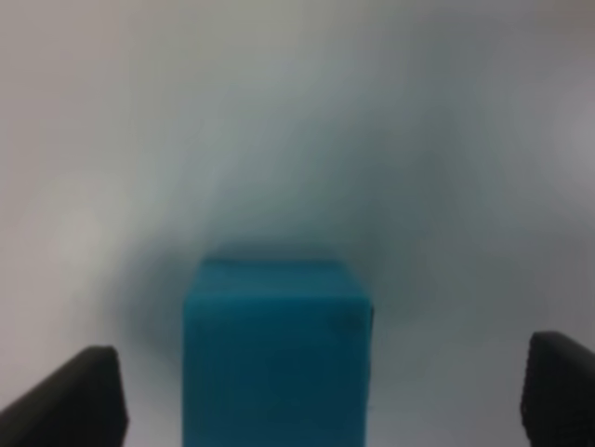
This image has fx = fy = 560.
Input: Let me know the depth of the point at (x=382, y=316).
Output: ~6.0 inches
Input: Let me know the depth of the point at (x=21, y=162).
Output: ~5.5 inches
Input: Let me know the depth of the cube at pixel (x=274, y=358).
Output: ~4.5 inches
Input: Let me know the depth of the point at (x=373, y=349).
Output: ~6.1 inches
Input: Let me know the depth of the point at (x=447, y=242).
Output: ~6.0 inches
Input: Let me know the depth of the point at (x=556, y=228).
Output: ~6.1 inches
